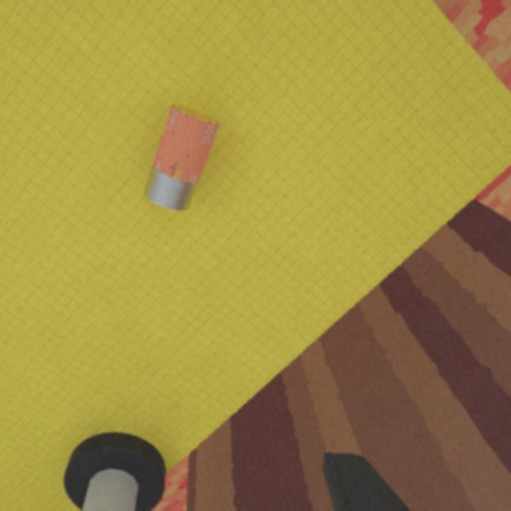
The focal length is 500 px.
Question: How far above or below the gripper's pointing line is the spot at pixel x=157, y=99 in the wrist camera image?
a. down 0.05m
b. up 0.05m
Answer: b

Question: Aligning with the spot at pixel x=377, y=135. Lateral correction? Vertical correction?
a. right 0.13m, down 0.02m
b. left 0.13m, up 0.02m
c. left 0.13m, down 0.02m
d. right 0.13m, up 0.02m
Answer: d

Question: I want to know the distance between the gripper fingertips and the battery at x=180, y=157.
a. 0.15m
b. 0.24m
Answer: b

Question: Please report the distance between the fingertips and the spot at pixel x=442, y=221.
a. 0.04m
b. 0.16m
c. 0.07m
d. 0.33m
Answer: d

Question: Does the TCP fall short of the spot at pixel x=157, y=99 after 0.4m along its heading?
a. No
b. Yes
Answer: a

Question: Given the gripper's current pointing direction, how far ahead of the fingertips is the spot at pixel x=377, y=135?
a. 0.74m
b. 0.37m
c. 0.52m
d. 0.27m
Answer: d

